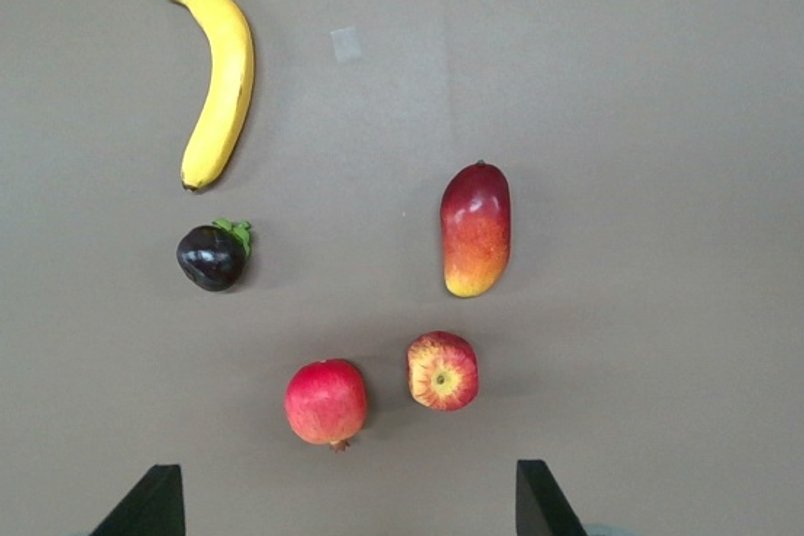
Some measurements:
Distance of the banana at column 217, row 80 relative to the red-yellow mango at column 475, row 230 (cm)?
about 26.2 cm
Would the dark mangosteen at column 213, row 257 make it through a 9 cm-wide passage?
yes
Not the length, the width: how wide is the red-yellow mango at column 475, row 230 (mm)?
about 61 mm
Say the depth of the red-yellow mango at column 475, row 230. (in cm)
about 48.9 cm
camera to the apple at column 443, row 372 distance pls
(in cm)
about 49.8 cm
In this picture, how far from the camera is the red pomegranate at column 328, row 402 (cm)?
about 50.4 cm
